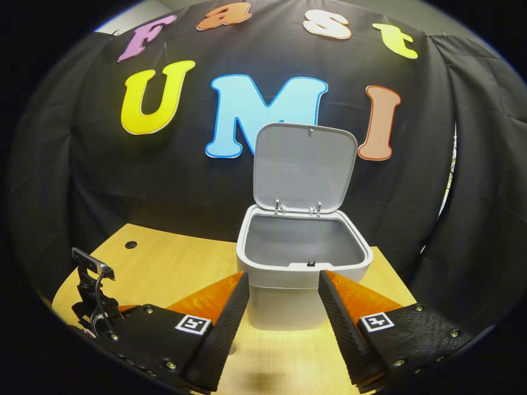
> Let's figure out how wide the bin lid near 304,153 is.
Around 18.8 cm across.
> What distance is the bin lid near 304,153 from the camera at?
32.5 cm.
